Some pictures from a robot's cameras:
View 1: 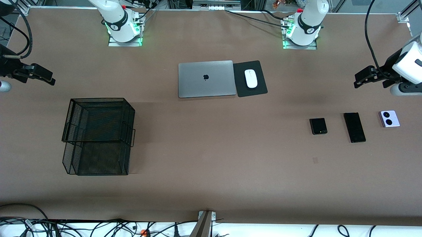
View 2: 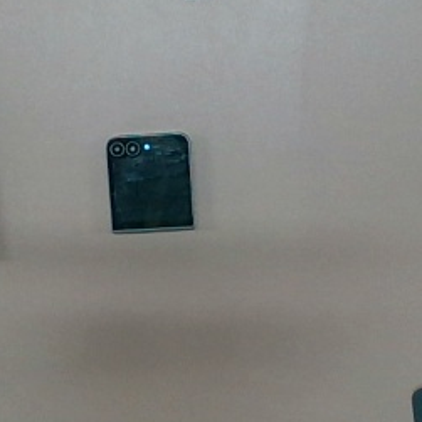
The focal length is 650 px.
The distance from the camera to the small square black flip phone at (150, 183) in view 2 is 22.2 inches.
